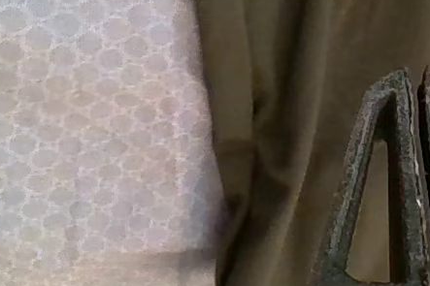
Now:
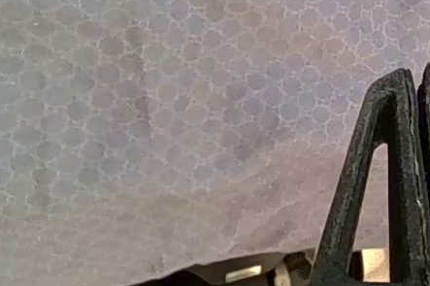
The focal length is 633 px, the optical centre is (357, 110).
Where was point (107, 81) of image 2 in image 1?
[138, 146]
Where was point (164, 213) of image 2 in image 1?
[183, 263]
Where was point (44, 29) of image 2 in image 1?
[83, 100]
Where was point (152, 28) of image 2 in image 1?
[184, 97]
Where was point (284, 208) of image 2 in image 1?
hidden
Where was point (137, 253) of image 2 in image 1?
out of view
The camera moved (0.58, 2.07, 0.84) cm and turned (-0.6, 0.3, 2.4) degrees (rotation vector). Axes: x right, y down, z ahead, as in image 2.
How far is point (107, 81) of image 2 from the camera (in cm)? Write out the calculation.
In image 1: (138, 146)
Lens distortion: small
Corrected for the turn = (138, 146) rotated by (0.6, -0.3, -2.4) degrees = (136, 149)
Parallax in y = 149 − 81 = 68 px
Pixels from centre = 149 − 110 = 39 px
Depth = (focal length × move down − pixels from centre × move ahead) ÷ parallax = (633 × 2.07 − 39 × 0.84) ÷ 68 = (1310.31 − 32.76) ÷ 68 = 1277.55 ÷ 68 = 18.8 cm
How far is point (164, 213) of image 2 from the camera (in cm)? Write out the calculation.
In image 1: (183, 263)
Lens distortion: small
Corrected for the turn = (183, 263) rotated by (0.6, -0.3, -2.4) degrees = (186, 263)
Parallax in y = 263 − 213 = 50 px
Pixels from centre = 263 − 110 = 153 px
Depth = (focal length × move down − pixels from centre × move ahead) ÷ parallax = (633 × 2.07 − 153 × 0.84) ÷ 50 = (1310.31 − 128.52) ÷ 50 = 1181.79 ÷ 50 = 23.6 cm
